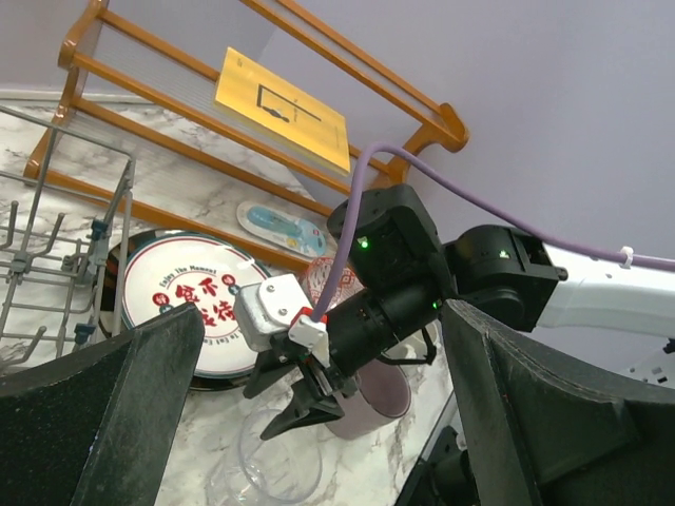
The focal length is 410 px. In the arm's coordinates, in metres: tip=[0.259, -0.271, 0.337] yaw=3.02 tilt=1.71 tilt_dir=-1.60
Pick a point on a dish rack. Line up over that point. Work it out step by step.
Dish rack: at (47, 273)
Spot straight below the gripper: below the picture
Gap right in the picture ≈ -0.139 m
Gap up in the picture ≈ 0.210 m
Picture right, in the arm's axes = (cos(yaw), sin(yaw)) = (cos(3.02), sin(3.02)) = (-0.993, 0.121)
Picture up, in the arm's axes = (-sin(yaw), cos(yaw)) = (-0.121, -0.993)
Move = gap right · picture right + gap up · picture up = -0.139 · (-0.993, 0.121) + 0.210 · (-0.121, -0.993) = (0.113, -0.225) m
Goal = tip + move = (0.259, -0.271) + (0.113, -0.225) = (0.372, -0.496) m
Length of the move = √(0.113² + (-0.225)²) = 0.252 m
Lined up already (within 0.02 m)? 0.252 ≥ 0.02, so no
